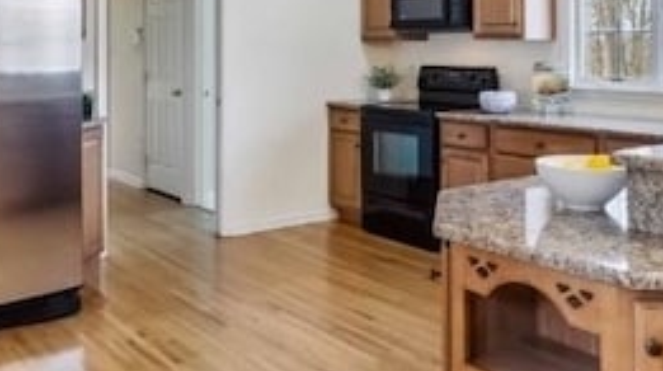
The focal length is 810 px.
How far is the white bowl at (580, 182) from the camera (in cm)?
214.3
